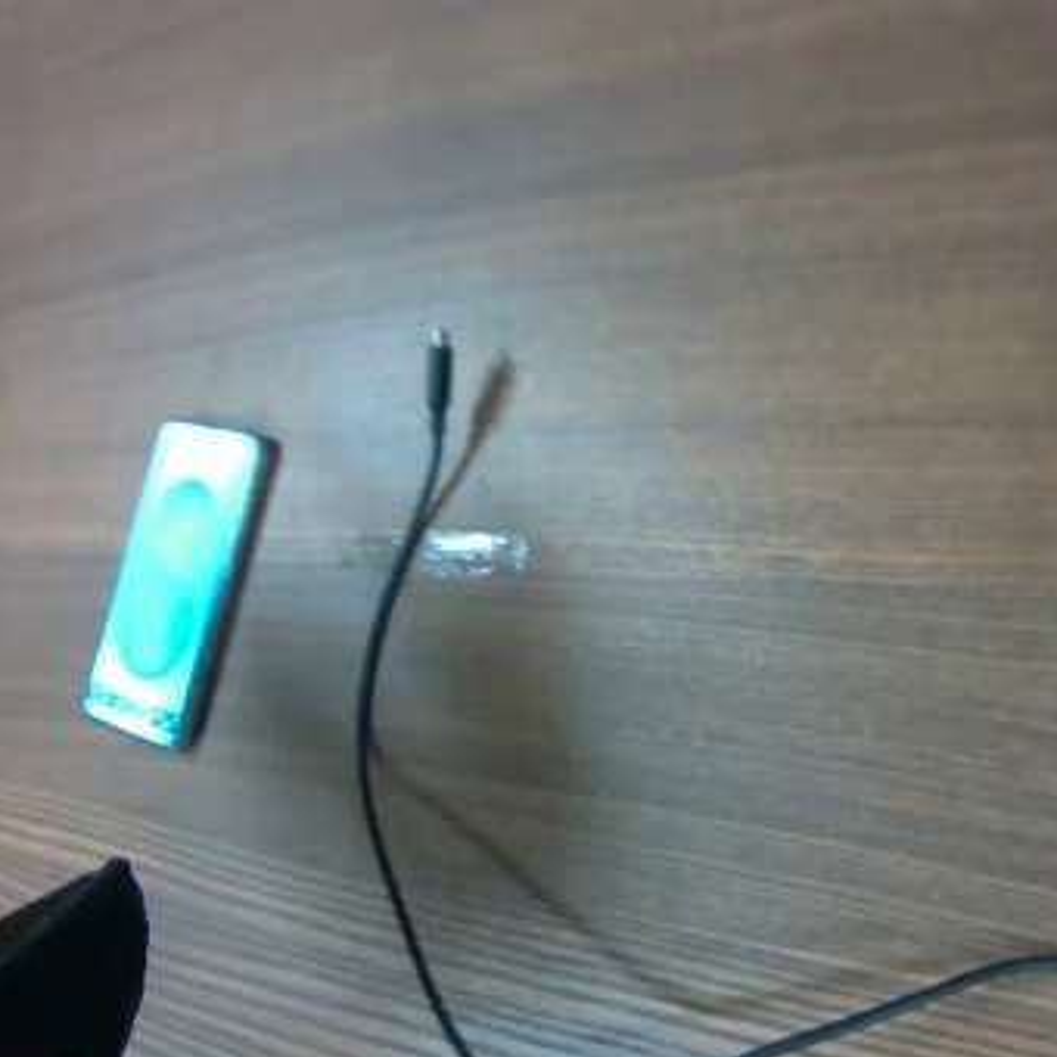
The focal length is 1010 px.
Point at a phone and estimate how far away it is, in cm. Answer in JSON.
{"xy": [200, 502], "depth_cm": 45.6}
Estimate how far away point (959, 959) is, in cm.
29.5
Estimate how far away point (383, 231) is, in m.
0.45
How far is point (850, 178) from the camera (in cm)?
35.5
